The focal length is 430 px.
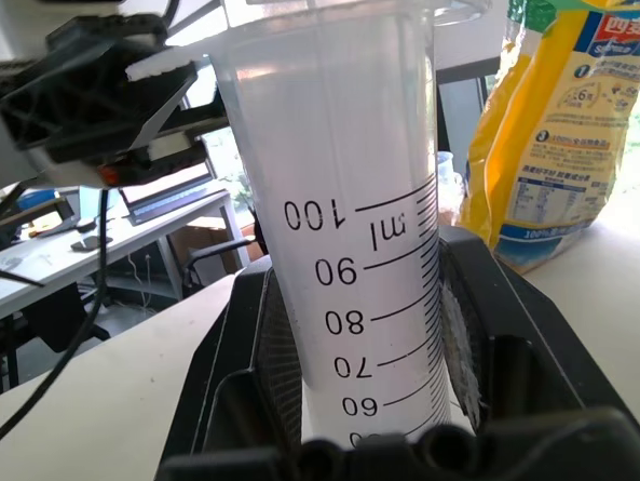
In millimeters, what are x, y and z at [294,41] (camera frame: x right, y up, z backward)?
(-4, 28, -60)

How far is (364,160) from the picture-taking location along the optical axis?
65mm

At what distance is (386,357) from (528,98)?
1.040 ft

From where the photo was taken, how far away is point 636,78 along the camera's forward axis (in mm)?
314

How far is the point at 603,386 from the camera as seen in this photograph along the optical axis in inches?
2.47

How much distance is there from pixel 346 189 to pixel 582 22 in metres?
0.324

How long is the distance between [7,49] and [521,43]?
0.333 metres

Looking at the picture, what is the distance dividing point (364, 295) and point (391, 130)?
0.091 ft

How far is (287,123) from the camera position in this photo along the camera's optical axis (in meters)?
0.064

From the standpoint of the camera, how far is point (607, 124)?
0.338 metres

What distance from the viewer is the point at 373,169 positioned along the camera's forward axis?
0.216ft

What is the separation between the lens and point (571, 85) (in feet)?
1.042

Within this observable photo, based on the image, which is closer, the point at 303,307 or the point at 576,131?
the point at 303,307

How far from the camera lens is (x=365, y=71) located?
0.062 m

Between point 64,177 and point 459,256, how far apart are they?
0.201 metres

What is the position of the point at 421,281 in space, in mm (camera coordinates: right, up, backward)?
(18, -7, -77)

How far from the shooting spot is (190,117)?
0.170 metres

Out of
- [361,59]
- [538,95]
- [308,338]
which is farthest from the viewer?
[538,95]

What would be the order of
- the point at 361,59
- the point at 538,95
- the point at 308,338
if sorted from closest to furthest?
the point at 361,59
the point at 308,338
the point at 538,95

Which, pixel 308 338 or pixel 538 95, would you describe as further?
pixel 538 95

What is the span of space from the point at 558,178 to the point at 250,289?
0.366 meters

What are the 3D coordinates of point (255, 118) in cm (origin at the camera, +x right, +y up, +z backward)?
(-1.0, 1.9, -6.6)

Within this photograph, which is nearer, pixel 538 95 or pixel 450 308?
pixel 450 308
